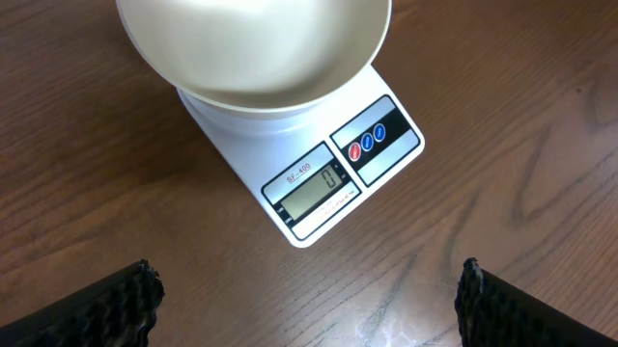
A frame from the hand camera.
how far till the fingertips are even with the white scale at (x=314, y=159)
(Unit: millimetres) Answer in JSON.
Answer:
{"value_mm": 170}
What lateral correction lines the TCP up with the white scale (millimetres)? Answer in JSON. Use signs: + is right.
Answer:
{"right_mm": 3}
